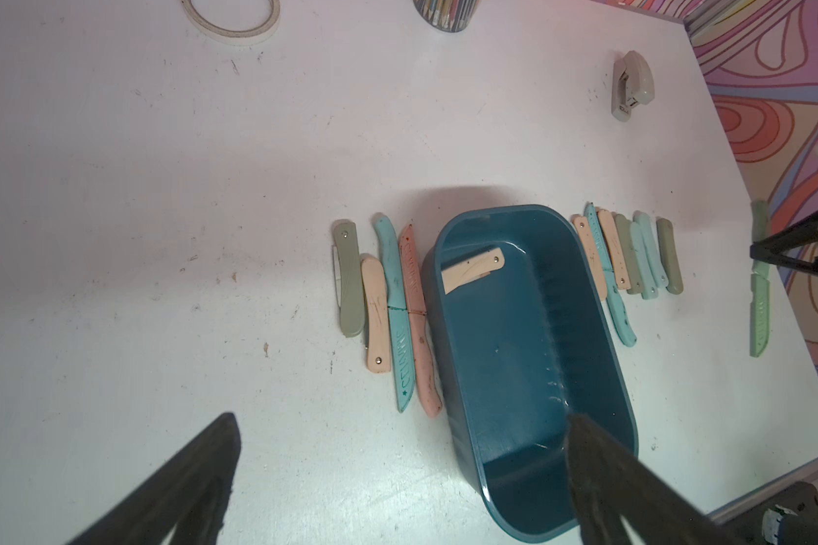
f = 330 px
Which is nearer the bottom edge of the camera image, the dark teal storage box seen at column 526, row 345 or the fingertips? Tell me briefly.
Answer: The fingertips are closer to the bottom edge than the dark teal storage box seen at column 526, row 345.
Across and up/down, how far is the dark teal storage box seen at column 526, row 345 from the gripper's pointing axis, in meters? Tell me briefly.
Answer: Shift 0.136 metres right and 0.152 metres down.
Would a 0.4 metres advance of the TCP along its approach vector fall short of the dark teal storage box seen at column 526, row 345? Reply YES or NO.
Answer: NO.
